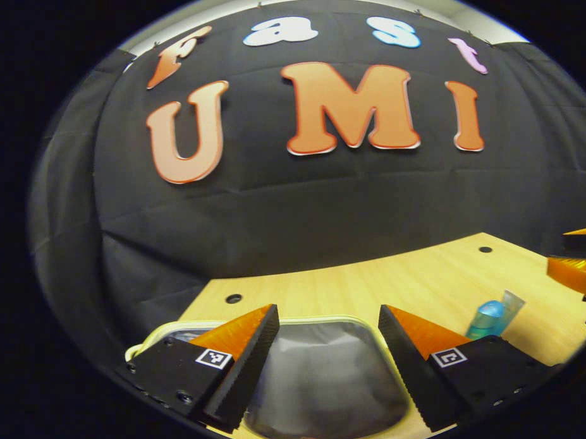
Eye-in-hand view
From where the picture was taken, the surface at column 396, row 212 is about 589 millimeters away.
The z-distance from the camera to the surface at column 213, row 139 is 492 millimeters.
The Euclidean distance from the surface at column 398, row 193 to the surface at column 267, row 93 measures 522 millimeters.
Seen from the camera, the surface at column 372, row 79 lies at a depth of 431 millimeters.
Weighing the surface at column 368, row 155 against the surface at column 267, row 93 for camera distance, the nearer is the surface at column 267, row 93.
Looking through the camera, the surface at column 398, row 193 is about 565 millimeters away.
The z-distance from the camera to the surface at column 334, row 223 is 608 millimeters.
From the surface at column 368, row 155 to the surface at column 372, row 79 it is 282 millimeters.
